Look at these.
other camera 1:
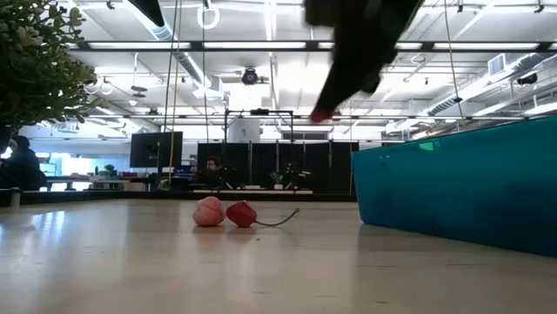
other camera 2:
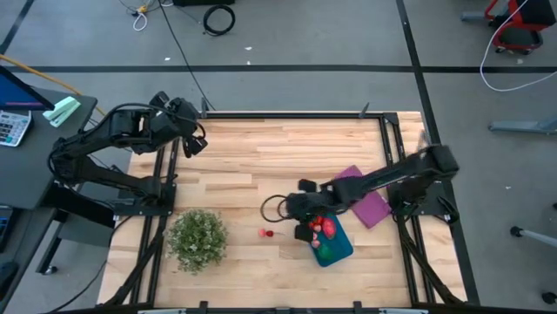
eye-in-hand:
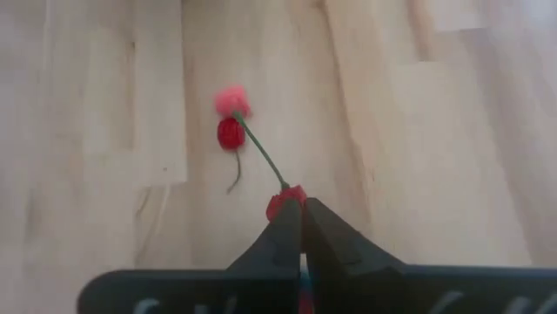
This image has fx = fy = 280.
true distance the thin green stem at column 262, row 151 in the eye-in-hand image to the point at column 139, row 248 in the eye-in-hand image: 12.2 cm.
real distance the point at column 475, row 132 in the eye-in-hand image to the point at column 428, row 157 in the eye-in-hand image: 4.3 cm.
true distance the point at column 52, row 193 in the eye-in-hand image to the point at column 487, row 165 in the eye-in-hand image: 34.9 cm.
